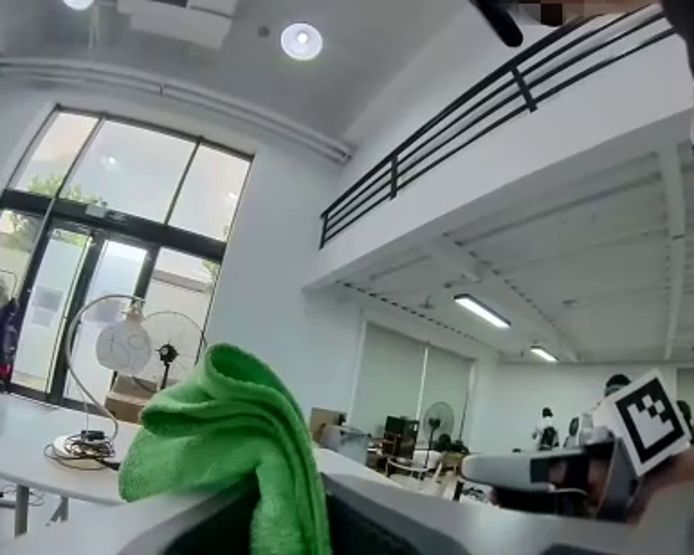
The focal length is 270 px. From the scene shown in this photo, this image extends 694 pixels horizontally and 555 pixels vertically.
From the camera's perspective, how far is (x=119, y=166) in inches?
127.05

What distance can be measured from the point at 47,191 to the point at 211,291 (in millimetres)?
2947

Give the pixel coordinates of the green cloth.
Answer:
[289, 510]

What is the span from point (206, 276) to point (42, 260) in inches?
92.66

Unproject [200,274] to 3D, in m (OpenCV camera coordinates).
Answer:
(-2.031, -0.106, 3.521)

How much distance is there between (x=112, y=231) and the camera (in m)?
2.919

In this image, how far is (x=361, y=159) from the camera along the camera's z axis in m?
4.392

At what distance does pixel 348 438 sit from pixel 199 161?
4.800 metres

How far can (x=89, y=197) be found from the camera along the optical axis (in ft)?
9.329

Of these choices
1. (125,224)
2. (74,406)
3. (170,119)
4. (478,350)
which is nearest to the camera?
(74,406)

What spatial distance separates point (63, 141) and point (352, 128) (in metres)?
4.614

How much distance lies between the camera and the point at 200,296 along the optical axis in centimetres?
343.4

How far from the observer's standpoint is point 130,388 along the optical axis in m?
2.195

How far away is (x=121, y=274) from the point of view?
2.856 m

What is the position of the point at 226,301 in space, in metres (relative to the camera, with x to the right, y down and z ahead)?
(-1.598, 0.286, 3.405)

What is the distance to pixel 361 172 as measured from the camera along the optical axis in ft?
13.854

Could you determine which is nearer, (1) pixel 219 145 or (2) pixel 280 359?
(2) pixel 280 359

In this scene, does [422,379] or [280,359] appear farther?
[422,379]
